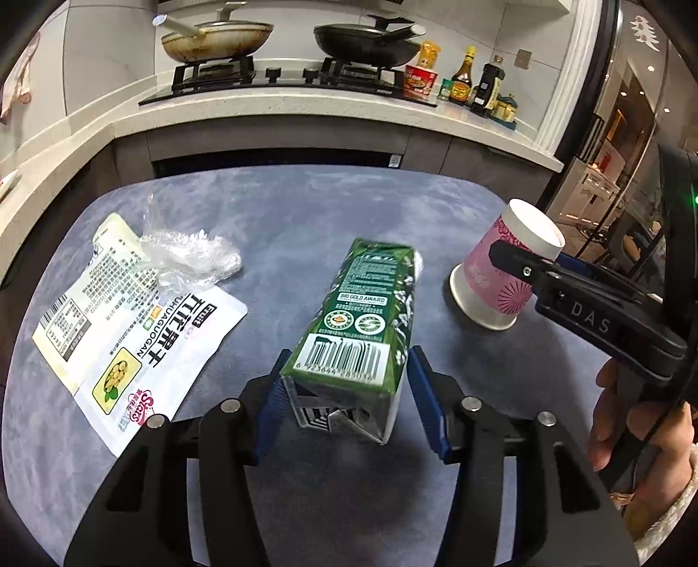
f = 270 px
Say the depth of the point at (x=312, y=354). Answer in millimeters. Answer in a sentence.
The depth of the point at (x=312, y=354) is 99 millimeters.
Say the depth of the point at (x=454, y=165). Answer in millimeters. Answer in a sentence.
The depth of the point at (x=454, y=165) is 636 millimeters.
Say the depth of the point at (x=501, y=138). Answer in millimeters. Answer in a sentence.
The depth of the point at (x=501, y=138) is 569 millimeters.
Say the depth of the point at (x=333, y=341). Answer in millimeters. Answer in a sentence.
The depth of the point at (x=333, y=341) is 104 millimeters.
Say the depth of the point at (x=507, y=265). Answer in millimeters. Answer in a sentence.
The depth of the point at (x=507, y=265) is 144 millimeters.
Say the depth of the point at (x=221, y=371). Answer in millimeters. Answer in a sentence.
The depth of the point at (x=221, y=371) is 150 millimeters.
